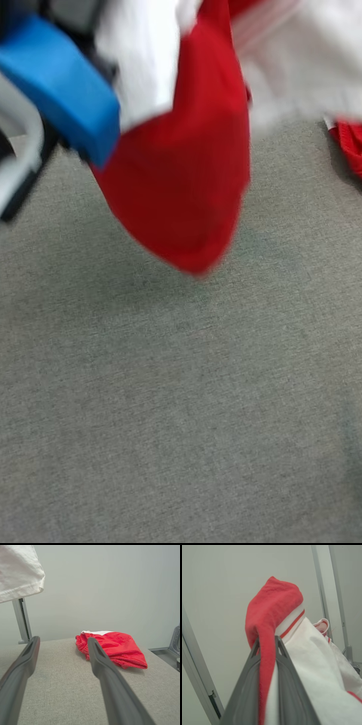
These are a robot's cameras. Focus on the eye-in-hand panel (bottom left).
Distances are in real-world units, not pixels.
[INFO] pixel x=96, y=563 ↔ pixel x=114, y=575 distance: 0.117 meters
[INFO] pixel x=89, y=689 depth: 0.251 meters
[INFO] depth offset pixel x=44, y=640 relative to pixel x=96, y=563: 0.097 meters
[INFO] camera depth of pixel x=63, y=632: 0.724 meters
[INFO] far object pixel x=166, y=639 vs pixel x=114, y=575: Pixel x=166, y=639
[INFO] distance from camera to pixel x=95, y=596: 0.686 meters
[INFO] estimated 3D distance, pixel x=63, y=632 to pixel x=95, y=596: 0.272 meters
